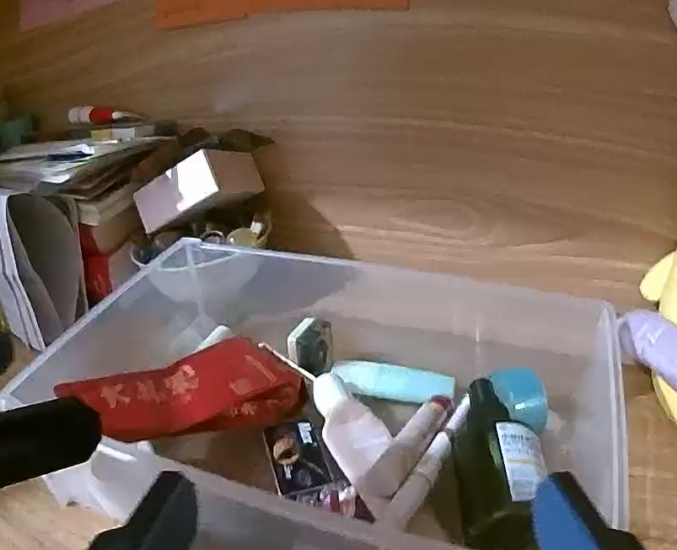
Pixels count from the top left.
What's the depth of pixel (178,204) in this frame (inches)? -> 14.1 inches
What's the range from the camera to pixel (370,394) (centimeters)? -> 28.7 centimeters
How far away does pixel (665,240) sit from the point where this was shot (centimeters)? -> 31.7 centimeters
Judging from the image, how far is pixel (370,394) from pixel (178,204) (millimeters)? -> 192 millimeters
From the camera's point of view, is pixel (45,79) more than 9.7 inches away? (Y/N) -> Y
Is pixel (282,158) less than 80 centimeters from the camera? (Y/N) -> Y
